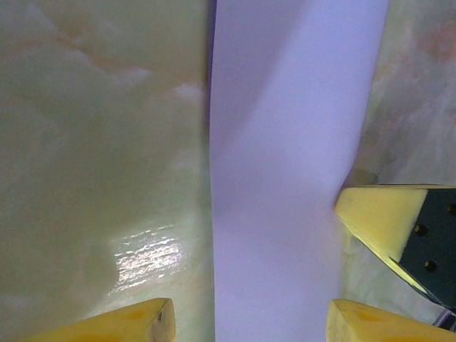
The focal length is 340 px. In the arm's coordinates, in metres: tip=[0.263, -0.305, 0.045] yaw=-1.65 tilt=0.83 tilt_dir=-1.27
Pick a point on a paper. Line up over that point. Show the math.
Paper: pixel (296, 46)
Spot straight below the gripper: (186, 258)
Error right in the image ≈ 0.052 m
Error up in the image ≈ 0.075 m
Image right, in the arm's axes = (cos(yaw), sin(yaw)) = (cos(-1.65), sin(-1.65)) = (-0.079, -0.997)
Image up, in the arm's axes = (-sin(yaw), cos(yaw)) = (0.997, -0.079)
Move = error right × image right + error up × image up = 0.052 × (-0.079, -0.997) + 0.075 × (0.997, -0.079) = (0.071, -0.058) m
Goal = tip + move = (0.263, -0.305) + (0.071, -0.058) = (0.334, -0.363) m
Length of the move = √(0.071² + (-0.058)²) = 0.092 m
Lined up before the move (within 0.02 m)? 0.092 ≥ 0.02, so no
